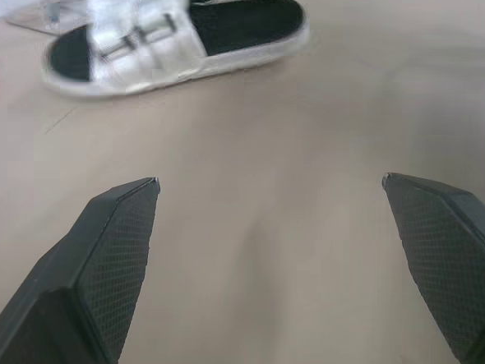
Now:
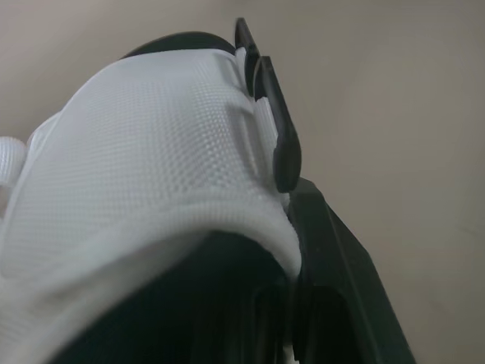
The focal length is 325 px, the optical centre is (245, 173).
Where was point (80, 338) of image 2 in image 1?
on the gripper
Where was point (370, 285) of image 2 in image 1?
on the gripper
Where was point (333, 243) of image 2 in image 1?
on the gripper
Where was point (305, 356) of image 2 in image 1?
out of view
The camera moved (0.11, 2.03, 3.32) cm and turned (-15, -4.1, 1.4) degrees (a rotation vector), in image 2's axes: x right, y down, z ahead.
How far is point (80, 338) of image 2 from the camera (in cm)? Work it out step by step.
Same point in image 1: it moves with the camera, so can't triangulate
Depth by eye ≈ 5.8 cm
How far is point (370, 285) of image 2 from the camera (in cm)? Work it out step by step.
Same point in image 1: it moves with the camera, so can't triangulate
Depth by eye ≈ 5.8 cm
